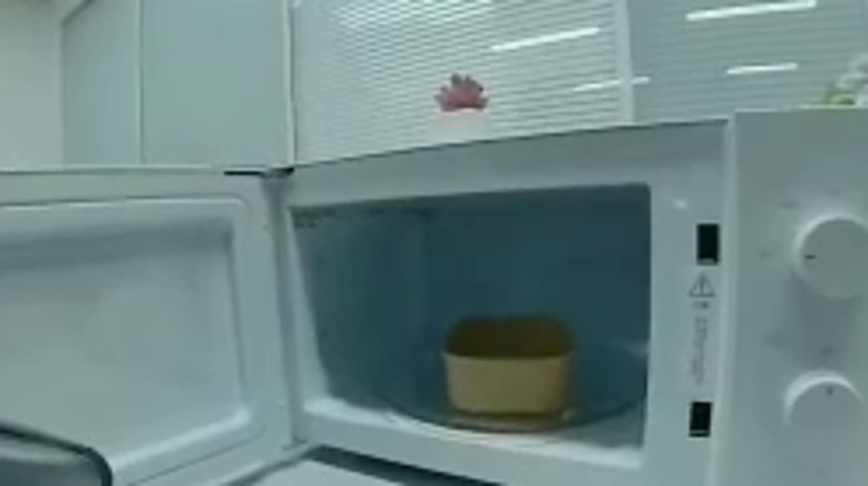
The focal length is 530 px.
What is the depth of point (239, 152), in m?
1.884
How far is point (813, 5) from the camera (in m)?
0.856
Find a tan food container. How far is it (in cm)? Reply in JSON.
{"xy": [509, 375], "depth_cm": 39.0}
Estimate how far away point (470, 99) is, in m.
0.484
